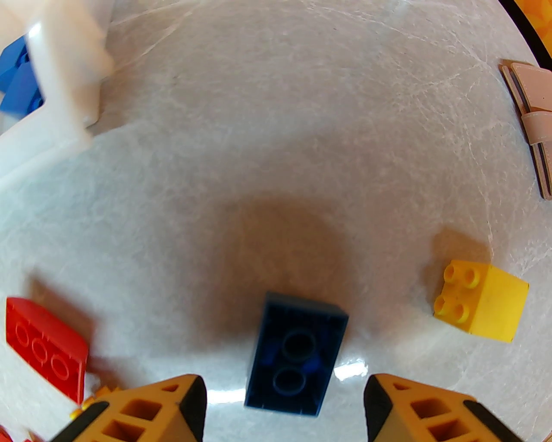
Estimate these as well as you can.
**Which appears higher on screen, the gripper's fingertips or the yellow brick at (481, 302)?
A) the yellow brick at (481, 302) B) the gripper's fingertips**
A)

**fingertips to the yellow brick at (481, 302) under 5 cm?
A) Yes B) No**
B)

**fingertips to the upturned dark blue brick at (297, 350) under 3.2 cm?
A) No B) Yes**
B)

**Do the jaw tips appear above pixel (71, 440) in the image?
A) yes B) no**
A)

